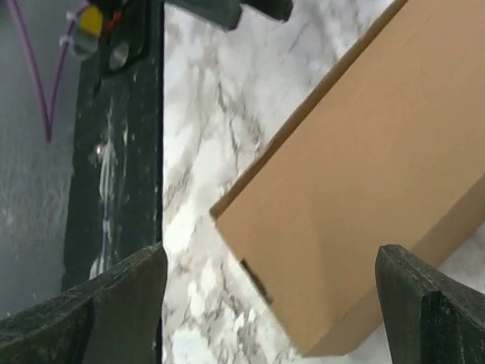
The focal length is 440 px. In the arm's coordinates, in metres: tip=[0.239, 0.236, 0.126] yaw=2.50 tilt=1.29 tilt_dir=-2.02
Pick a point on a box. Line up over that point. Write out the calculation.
Box: pixel (466, 84)
Spot straight below the gripper: (346, 279)
Offset right in the image ≈ 0.063 m
Offset up in the image ≈ 0.077 m
Image right, in the arm's axes = (cos(yaw), sin(yaw)) = (cos(2.50), sin(2.50)) = (-0.801, 0.598)
Image up, in the arm's axes = (-sin(yaw), cos(yaw)) = (-0.598, -0.801)
Move = offset right × image right + offset up × image up = 0.063 × (-0.801, 0.598) + 0.077 × (-0.598, -0.801) = (-0.097, -0.024) m
Target = tip + move = (0.239, 0.236) + (-0.097, -0.024) = (0.142, 0.212) m
Distance to move = √((-0.097)² + (-0.024)²) = 0.100 m
Lined up before the move (within 0.02 m)? 0.100 ≥ 0.02, so no
